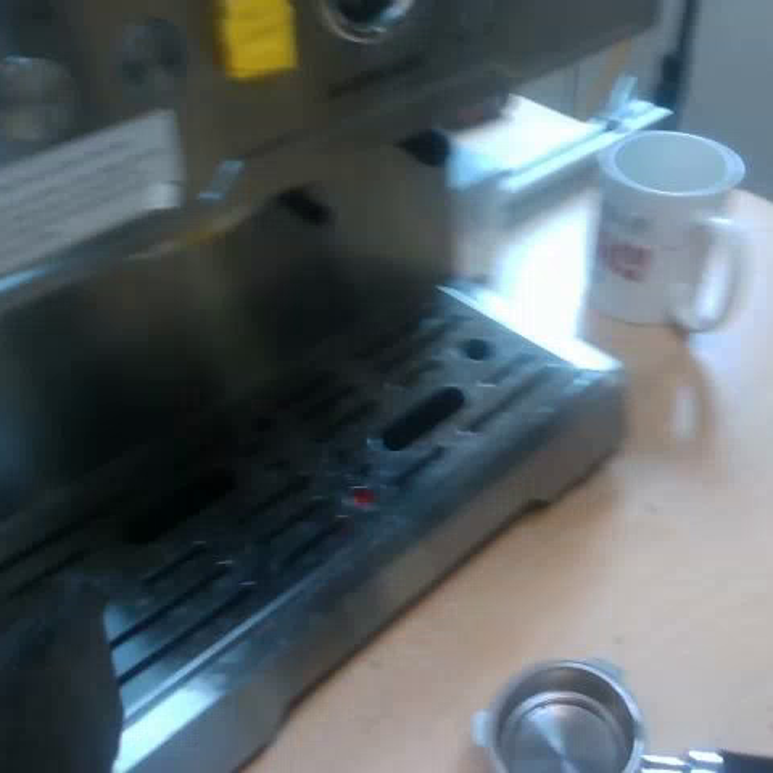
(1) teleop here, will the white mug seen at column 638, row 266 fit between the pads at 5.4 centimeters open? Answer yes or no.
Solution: No
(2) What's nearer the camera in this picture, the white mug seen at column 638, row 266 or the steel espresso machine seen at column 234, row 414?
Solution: The steel espresso machine sits closer.
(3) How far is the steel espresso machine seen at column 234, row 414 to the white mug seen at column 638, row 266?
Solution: Roughly 0.267 meters.
